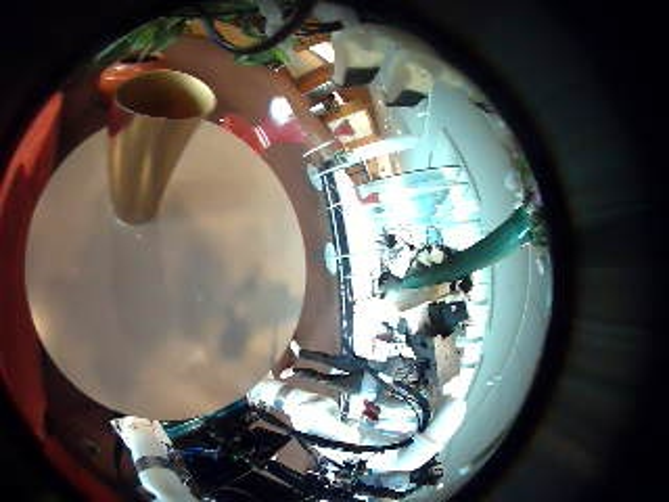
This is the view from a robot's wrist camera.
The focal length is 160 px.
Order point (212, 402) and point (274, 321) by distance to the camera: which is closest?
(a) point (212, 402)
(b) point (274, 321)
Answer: a
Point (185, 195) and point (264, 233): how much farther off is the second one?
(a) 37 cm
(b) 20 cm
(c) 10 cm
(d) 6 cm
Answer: b
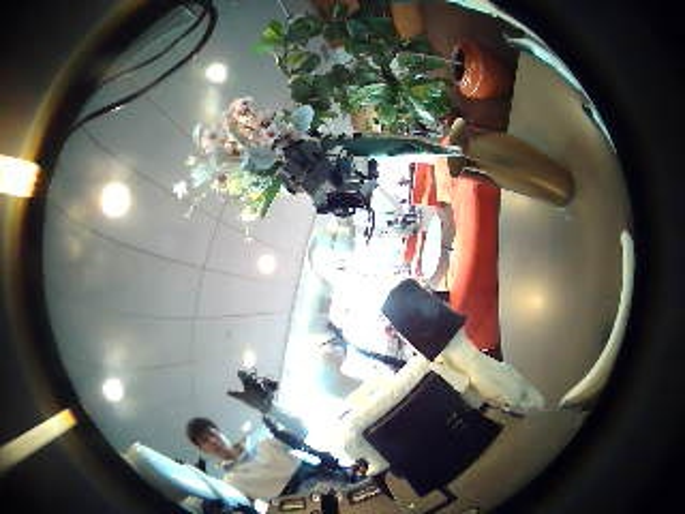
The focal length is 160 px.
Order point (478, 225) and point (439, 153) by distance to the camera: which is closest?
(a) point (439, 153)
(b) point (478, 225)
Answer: a
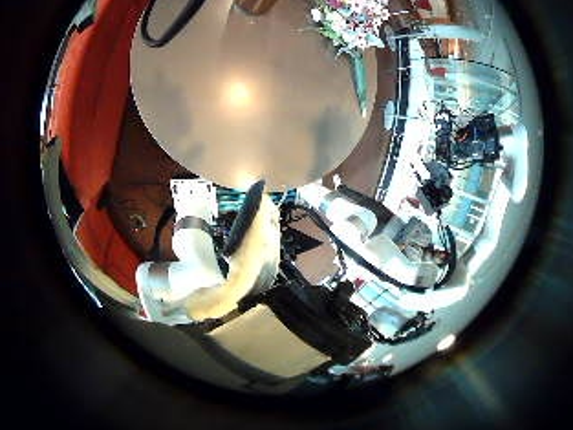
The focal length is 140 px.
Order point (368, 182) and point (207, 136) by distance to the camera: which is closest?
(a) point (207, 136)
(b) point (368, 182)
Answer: a
